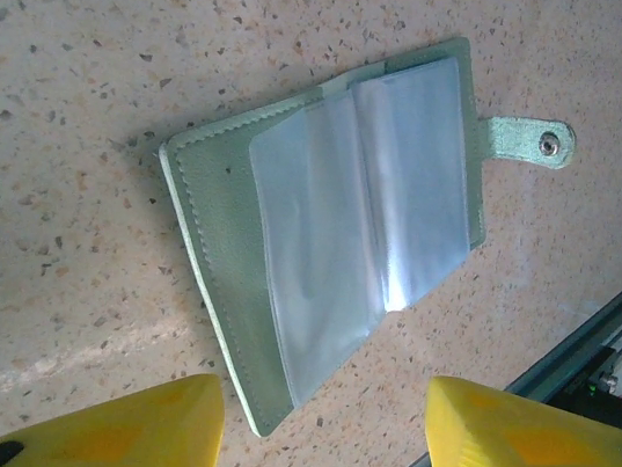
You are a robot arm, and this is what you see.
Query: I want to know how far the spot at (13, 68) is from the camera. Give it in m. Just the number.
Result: 0.100
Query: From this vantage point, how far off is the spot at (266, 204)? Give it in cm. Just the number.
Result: 13.8
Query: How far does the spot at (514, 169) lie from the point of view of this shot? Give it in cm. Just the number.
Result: 26.3
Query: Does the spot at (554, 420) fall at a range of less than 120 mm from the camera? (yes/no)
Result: Yes.
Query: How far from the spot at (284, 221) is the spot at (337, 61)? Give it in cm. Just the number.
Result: 6.2
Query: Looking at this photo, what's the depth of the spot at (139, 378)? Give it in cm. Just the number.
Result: 13.5
